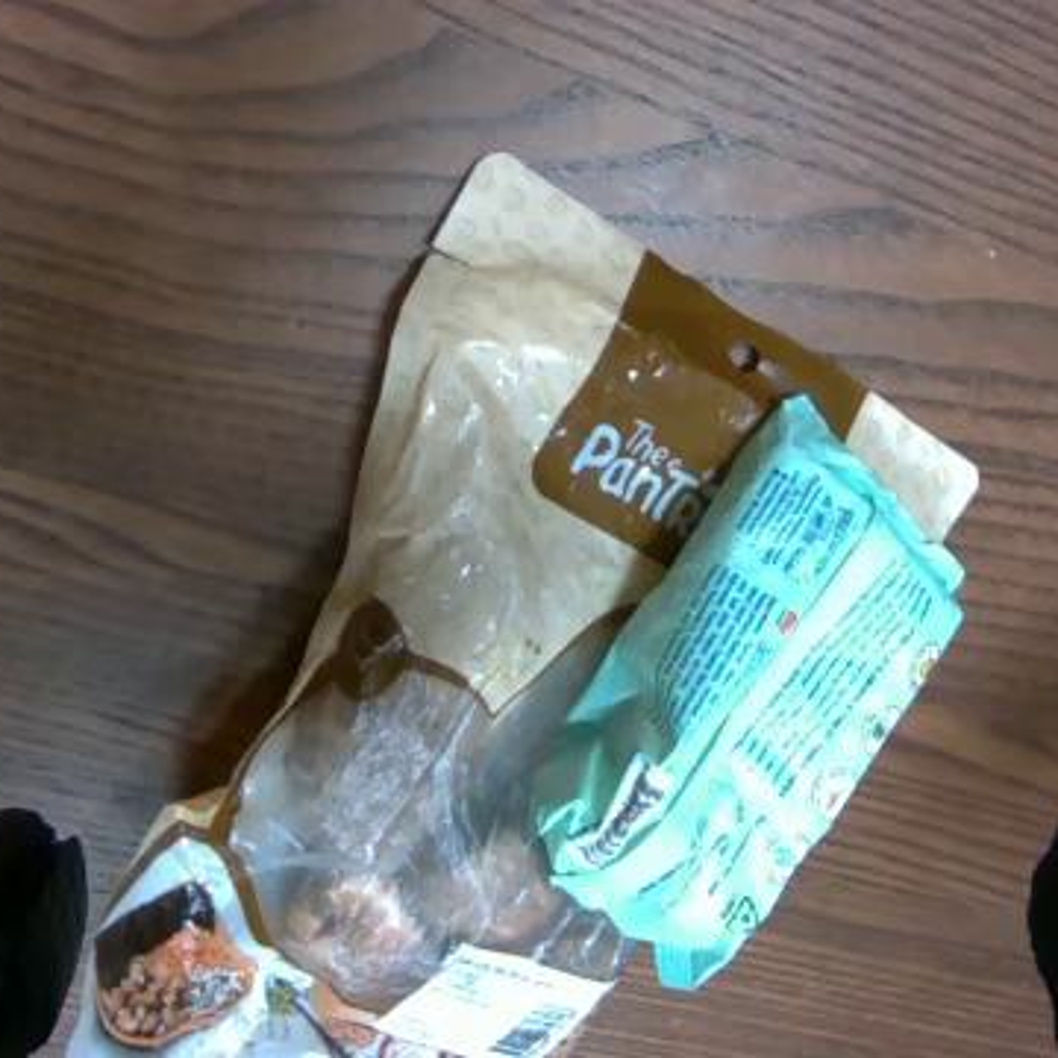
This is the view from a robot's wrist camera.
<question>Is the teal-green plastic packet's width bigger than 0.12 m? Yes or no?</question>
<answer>No</answer>
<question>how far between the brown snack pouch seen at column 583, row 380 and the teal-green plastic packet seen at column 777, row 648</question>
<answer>0.074 m</answer>
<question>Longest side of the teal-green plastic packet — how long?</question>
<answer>0.116 m</answer>
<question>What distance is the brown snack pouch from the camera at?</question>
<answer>0.214 m</answer>
